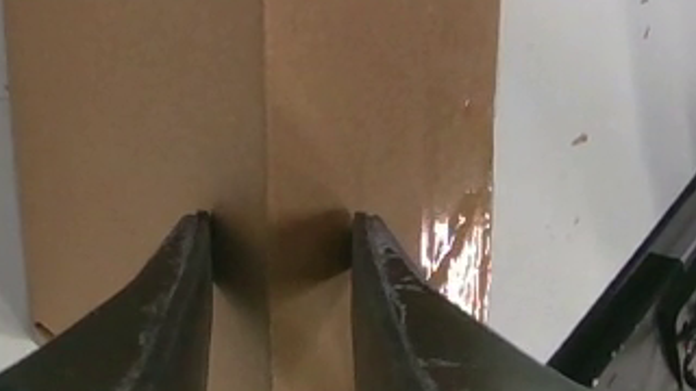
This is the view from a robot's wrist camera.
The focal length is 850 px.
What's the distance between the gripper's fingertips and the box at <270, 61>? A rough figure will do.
~3 centimetres

